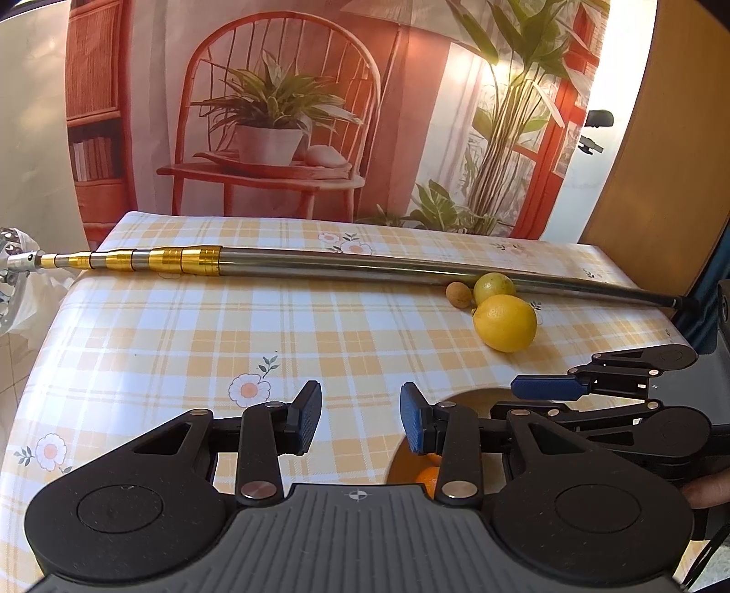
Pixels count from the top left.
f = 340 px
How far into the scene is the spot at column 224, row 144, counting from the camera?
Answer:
Maybe 24.4 in.
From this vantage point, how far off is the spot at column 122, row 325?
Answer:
Approximately 9.9 in.
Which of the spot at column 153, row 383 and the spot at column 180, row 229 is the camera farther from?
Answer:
The spot at column 180, row 229 is further.
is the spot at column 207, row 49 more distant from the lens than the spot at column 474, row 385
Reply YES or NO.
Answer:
YES.
